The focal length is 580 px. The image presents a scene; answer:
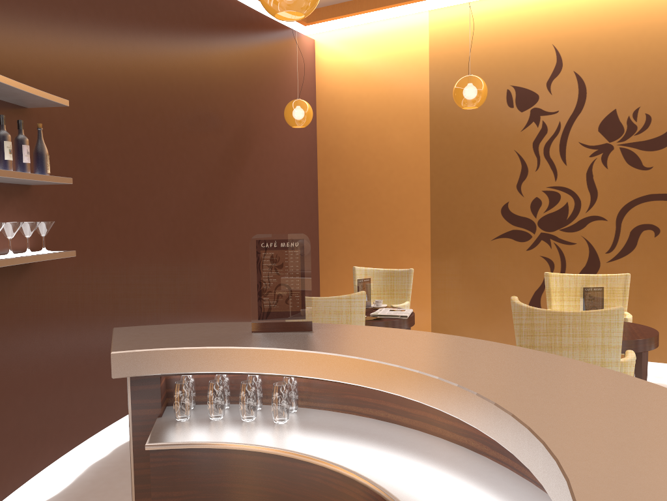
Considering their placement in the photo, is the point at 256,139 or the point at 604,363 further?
the point at 256,139

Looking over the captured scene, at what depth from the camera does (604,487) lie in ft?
3.35

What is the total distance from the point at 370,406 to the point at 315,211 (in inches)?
209

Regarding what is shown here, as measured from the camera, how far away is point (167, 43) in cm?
492

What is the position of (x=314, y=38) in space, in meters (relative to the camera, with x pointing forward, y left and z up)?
(7.30, 0.23, 2.67)

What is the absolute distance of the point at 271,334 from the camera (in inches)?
94.5

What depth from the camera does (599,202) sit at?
19.0ft

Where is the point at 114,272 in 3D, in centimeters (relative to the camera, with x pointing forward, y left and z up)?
(424, 161, -16)

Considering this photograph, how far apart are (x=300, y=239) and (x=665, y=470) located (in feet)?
5.32

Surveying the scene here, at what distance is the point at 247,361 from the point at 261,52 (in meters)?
4.90

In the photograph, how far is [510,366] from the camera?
1834 millimetres

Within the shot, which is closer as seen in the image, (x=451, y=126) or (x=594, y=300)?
(x=594, y=300)

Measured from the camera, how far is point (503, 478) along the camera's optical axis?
5.48ft

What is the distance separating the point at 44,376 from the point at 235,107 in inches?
132

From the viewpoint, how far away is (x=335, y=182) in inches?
287

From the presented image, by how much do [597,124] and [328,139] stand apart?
311cm

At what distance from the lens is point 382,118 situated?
272 inches

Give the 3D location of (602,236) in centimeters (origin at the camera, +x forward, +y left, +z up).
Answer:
(579, -270, 14)

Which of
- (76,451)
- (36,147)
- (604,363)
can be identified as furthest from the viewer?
(76,451)

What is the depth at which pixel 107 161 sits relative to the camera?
4.17 meters

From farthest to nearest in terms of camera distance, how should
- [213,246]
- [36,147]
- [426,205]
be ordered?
[426,205]
[213,246]
[36,147]

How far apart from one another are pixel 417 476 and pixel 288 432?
54 cm

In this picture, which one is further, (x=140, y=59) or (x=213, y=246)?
(x=213, y=246)
